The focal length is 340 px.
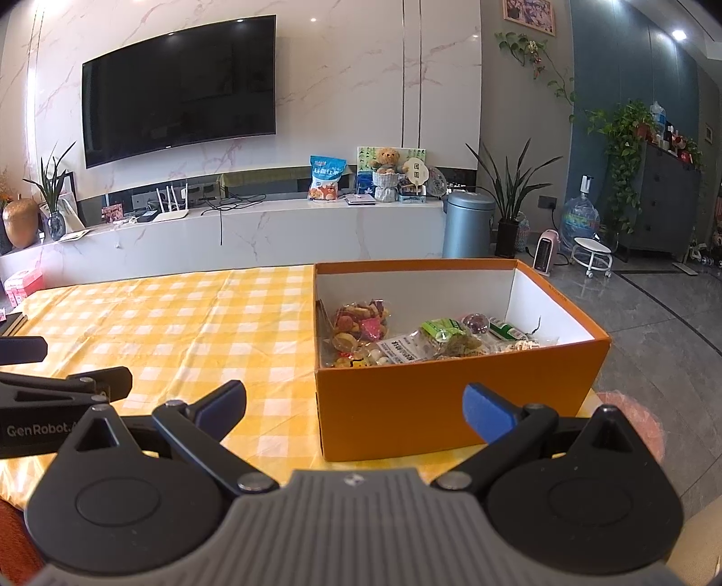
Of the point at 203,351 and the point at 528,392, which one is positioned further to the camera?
the point at 203,351

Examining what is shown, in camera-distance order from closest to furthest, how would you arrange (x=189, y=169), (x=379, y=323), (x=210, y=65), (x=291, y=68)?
(x=379, y=323) < (x=210, y=65) < (x=291, y=68) < (x=189, y=169)

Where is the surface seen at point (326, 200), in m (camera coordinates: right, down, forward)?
(-0.164, -0.540, 1.723)

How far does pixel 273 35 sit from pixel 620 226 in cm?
252.1

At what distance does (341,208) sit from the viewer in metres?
1.624

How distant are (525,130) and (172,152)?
2.117 metres

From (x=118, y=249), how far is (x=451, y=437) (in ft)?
6.245

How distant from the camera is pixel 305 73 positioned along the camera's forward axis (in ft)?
4.844

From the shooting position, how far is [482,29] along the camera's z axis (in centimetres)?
141.1

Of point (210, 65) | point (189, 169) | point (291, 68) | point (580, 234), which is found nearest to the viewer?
point (210, 65)

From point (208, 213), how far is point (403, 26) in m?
1.478

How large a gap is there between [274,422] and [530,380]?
0.258m

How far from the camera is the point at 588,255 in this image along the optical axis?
5.726 feet

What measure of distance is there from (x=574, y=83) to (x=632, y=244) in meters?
1.239

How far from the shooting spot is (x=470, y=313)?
478 millimetres

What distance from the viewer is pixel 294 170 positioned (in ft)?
5.700

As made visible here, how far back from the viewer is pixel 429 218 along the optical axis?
169.6 centimetres

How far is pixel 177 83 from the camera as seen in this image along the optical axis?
130.0cm

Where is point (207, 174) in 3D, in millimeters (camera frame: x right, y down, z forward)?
(-831, -719, 1665)

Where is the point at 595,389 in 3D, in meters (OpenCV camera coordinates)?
(0.809, 0.289, 0.919)

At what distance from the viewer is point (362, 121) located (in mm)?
1652

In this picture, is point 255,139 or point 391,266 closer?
point 391,266

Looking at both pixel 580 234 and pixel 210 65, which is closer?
pixel 210 65
